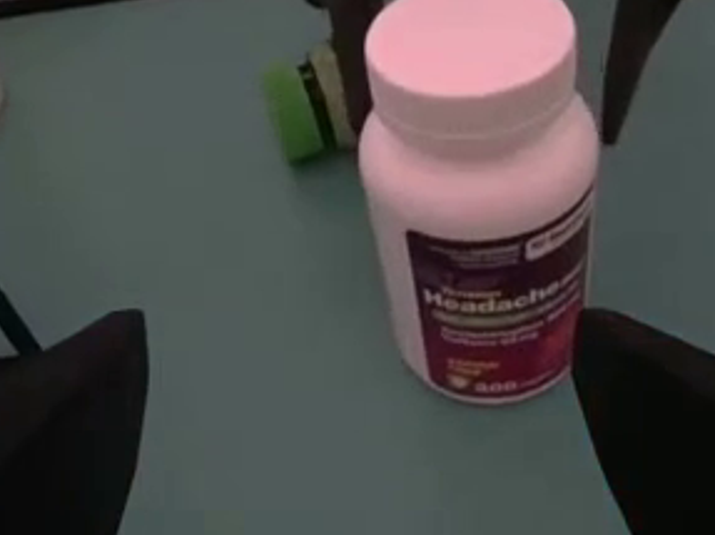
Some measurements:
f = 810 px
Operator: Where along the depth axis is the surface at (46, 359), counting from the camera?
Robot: 3.5 in
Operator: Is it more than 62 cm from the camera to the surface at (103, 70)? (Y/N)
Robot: N
